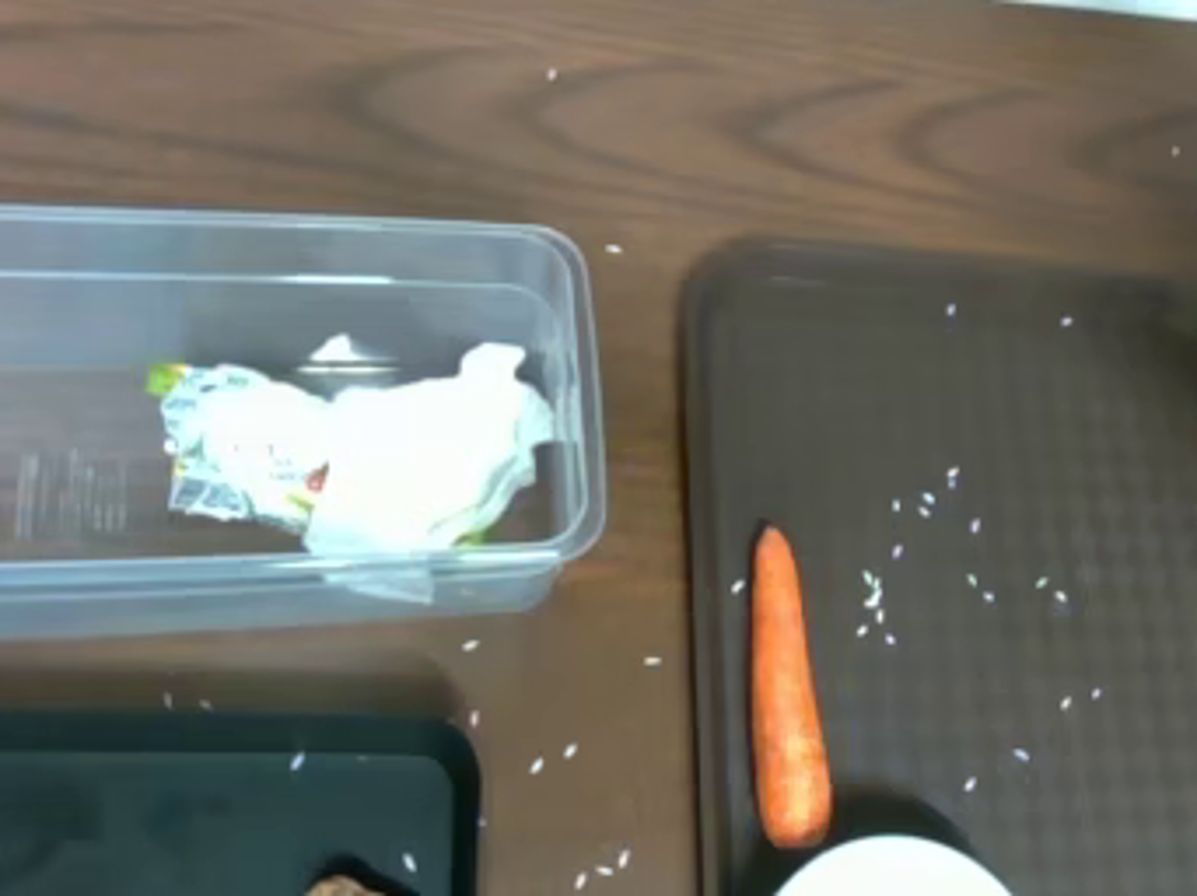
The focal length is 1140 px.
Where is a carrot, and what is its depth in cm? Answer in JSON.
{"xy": [789, 726], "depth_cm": 46.2}
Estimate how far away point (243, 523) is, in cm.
45.8
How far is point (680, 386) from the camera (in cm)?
52.8
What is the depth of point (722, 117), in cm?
58.3
